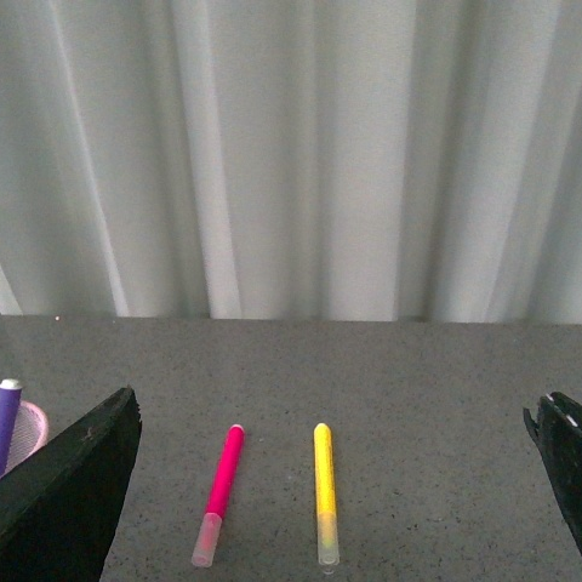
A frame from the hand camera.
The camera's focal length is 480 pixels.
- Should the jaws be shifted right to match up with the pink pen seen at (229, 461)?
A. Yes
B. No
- B. No
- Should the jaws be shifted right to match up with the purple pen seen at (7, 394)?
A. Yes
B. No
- B. No
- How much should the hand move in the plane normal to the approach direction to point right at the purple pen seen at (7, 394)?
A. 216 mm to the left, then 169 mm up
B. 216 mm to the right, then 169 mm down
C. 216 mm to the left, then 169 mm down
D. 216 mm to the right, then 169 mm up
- C. 216 mm to the left, then 169 mm down
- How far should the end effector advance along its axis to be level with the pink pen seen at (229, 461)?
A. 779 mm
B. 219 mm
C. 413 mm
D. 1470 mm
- B. 219 mm
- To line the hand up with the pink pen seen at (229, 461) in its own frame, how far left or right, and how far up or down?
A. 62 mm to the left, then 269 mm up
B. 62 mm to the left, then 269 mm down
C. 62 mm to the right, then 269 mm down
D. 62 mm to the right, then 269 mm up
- B. 62 mm to the left, then 269 mm down
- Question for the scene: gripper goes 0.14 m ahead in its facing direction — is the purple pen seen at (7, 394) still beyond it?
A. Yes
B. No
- A. Yes
